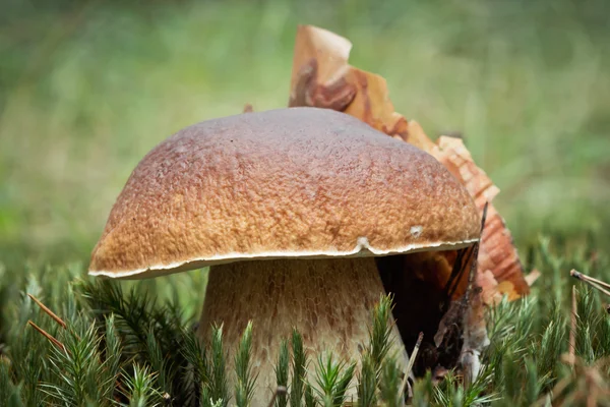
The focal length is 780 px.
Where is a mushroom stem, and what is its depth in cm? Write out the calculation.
Location: (297, 306)
Edges: (201, 314), (394, 325)
Apparent size = sqrt((394 - 201)**2 + (325 - 314)**2) = 193 px
Real size ~ 5.6 cm
Distance from the camera = focal length * real size / apparent size = 780 * 5.6 / 193 = 22.6 cm
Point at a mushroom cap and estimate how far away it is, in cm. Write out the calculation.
Location: (282, 196)
Edges: (111, 212), (459, 184)
Apparent size = sqrt((459 - 111)**2 + (212 - 184)**2) = 349 px
Real size ~ 9.1 cm
Distance from the camera = focal length * real size / apparent size = 780 * 9.1 / 349 = 20.3 cm
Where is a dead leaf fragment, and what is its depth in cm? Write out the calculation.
Location: (380, 113)
Edges: (297, 32), (527, 292)
Apparent size = sqrt((527 - 297)**2 + (292 - 32)**2) = 347 px
Real size ~ 12.0 cm
Distance from the camera = focal length * real size / apparent size = 780 * 12.0 / 347 = 27.0 cm
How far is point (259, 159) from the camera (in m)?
0.205
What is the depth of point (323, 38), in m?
0.281
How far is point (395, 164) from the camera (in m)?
0.209
